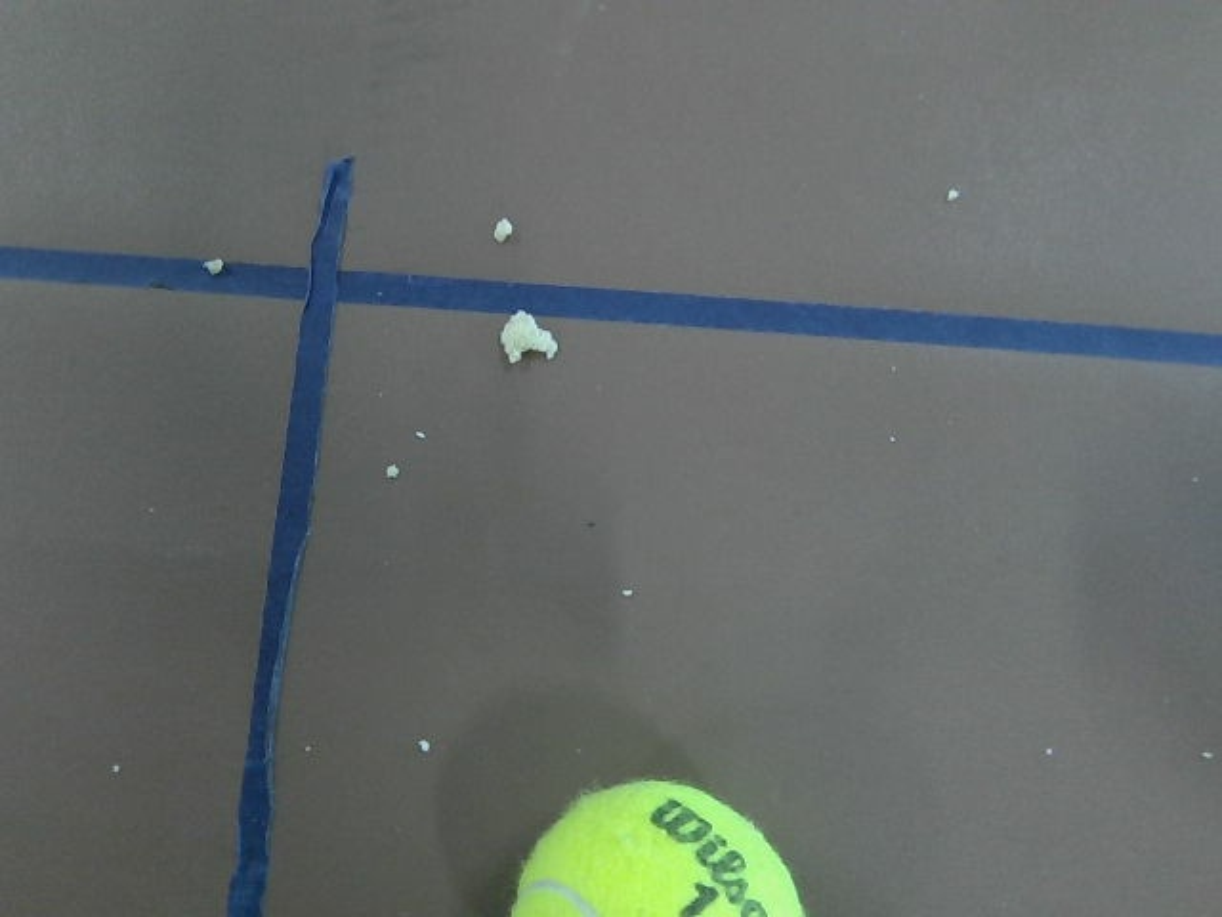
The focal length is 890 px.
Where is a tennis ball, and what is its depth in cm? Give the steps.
Location: (652, 849)
Opposite edges: (535, 849), (772, 849)
Span in pixels = 772 − 535 = 237 px
Actual span ≈ 5.4 cm
Distance from the camera = focal length × actual span ÷ span in pixels = 890 × 5.4 ÷ 237 = 20.3 cm
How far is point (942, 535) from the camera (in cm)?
25.4
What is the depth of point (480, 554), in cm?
25.1
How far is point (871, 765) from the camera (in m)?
0.245
